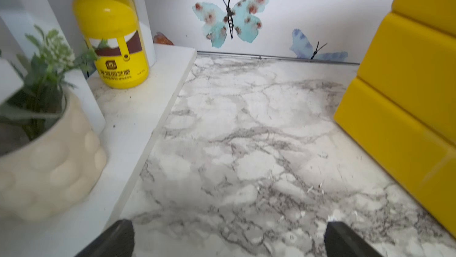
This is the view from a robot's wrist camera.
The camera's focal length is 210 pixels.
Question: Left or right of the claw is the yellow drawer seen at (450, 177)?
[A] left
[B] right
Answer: B

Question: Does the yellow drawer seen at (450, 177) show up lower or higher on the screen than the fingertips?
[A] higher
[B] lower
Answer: A

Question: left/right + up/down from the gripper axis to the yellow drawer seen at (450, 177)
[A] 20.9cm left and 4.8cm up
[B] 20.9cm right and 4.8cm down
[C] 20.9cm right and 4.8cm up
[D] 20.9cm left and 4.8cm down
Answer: B

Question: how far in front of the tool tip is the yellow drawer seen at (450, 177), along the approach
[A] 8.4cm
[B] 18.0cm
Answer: A

